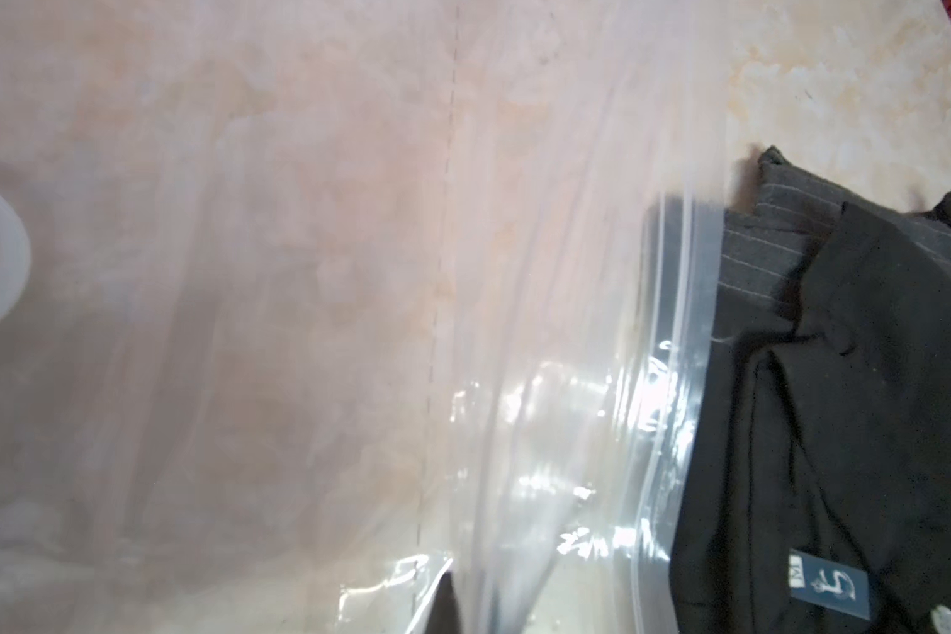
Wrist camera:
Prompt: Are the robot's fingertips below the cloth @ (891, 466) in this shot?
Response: yes

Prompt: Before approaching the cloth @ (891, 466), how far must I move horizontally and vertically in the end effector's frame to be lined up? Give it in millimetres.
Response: 190 right, then 38 down

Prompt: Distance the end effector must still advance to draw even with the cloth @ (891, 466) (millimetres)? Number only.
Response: 82

